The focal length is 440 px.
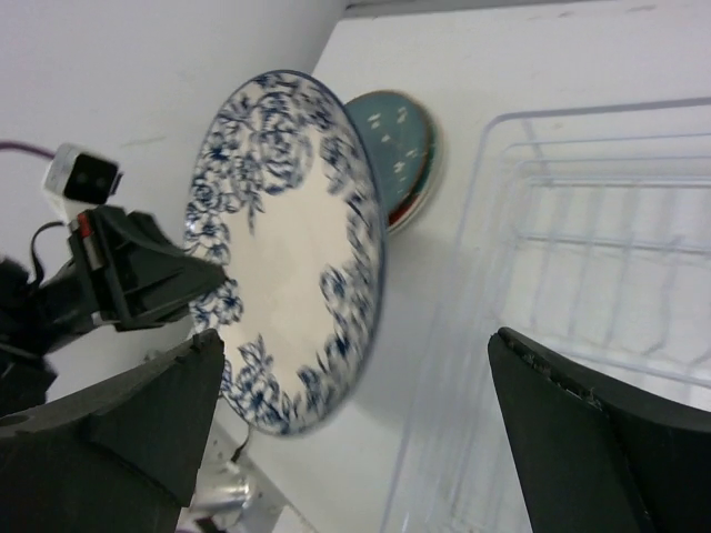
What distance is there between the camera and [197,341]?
130 mm

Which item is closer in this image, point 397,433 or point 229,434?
point 397,433

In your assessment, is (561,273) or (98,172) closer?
(98,172)

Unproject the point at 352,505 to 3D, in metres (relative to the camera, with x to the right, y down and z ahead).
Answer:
(-0.009, 0.264, 0.485)

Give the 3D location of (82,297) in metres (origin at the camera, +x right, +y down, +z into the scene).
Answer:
(-0.221, 0.022, 0.343)

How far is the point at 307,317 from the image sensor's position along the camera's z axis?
0.261m

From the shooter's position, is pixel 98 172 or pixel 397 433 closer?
pixel 98 172

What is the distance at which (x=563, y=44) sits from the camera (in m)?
0.498

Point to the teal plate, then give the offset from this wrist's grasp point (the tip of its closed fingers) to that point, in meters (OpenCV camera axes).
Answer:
(400,133), offset (0.054, -0.201, 0.421)

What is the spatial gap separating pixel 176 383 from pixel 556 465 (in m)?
0.093

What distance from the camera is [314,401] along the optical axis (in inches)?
9.26

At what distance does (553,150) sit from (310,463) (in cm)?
46.1

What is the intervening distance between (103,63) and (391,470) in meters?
0.671

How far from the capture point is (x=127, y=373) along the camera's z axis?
4.10 inches

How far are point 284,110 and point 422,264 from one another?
0.994 feet

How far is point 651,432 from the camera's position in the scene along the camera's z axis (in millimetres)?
67

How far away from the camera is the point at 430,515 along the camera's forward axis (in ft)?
1.420

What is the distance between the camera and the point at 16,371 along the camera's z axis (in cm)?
34.2
